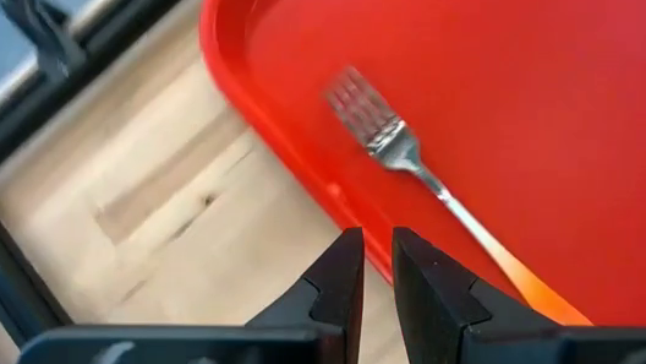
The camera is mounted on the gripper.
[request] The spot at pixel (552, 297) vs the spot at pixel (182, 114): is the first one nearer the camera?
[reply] yes
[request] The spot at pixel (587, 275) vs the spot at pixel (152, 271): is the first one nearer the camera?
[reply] yes
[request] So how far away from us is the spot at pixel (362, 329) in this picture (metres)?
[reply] 0.230 metres
